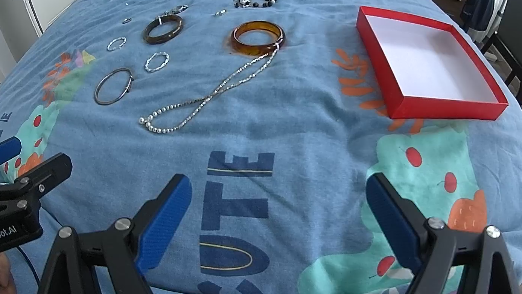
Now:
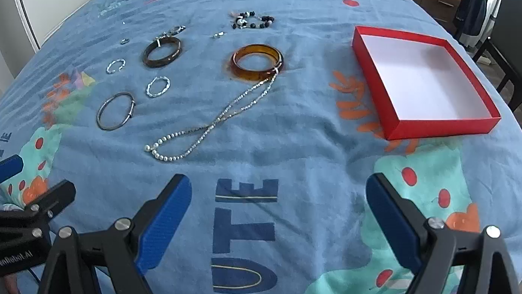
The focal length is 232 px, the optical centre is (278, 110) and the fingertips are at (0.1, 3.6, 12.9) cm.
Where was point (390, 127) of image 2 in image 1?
[394, 105]
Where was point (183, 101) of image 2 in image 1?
[181, 75]
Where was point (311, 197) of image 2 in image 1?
[308, 173]
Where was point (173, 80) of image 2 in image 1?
[172, 56]
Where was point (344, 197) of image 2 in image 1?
[344, 175]
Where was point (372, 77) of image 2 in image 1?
[376, 55]
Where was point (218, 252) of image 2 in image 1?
[207, 229]
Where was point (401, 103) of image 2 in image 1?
[405, 81]
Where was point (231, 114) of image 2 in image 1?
[229, 86]
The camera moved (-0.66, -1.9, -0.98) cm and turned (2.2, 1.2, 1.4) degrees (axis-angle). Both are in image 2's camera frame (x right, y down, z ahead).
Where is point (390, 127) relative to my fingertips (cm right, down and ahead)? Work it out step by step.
In image 1: (394, 105)
Lens distortion: too large to triangulate
Estimated depth ~ 23.4 cm
Right of the camera ~ 12.4 cm
Down from the camera ~ 2.0 cm
From the fingertips = (right, down, depth) - fingertips = (12.4, 2.0, 23.4) - (0.1, 3.6, 12.9) = (12.3, -1.6, 10.5) cm
Between the fingers? no
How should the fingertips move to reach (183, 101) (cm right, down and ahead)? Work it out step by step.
In image 1: (181, 75)
Lens distortion: too large to triangulate
Estimated depth ~ 27.7 cm
Right of the camera ~ -12.1 cm
Down from the camera ~ -1.0 cm
From the fingertips = (right, down, depth) - fingertips = (-12.1, -1.0, 27.7) - (0.1, 3.6, 12.9) = (-12.2, -4.6, 14.8) cm
Between the fingers? no
